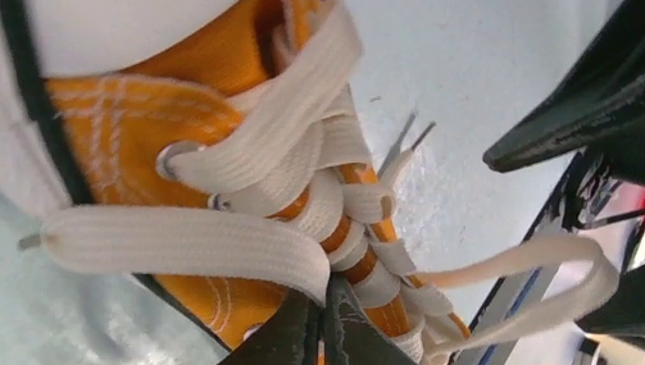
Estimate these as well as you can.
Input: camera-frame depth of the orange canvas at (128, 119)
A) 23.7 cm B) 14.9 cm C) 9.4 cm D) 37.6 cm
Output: C
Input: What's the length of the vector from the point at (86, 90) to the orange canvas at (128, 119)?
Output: 0.8 cm.
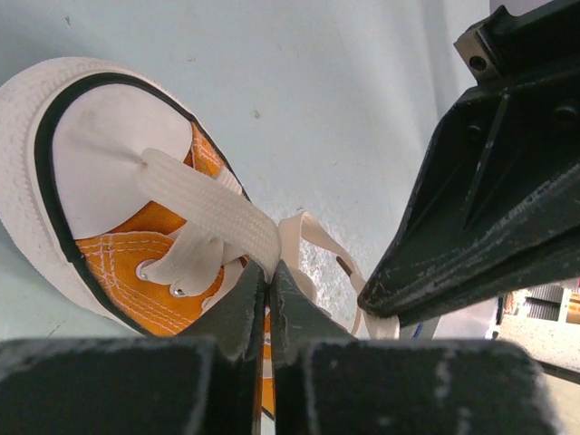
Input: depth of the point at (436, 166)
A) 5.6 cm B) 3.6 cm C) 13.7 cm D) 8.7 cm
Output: C
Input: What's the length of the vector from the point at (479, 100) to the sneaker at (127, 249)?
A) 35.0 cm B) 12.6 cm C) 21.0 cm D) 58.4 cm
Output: B
